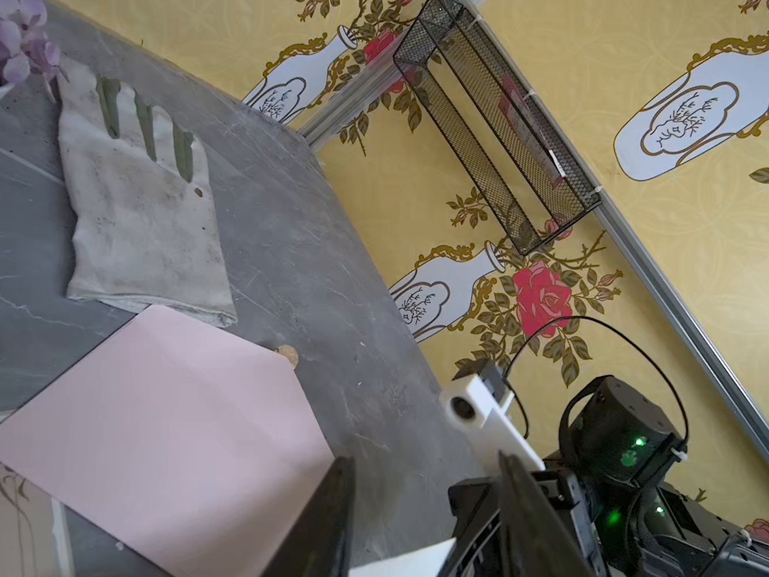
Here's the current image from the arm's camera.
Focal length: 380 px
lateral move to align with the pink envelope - 17.0cm left.
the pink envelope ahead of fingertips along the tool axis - 11.9cm.
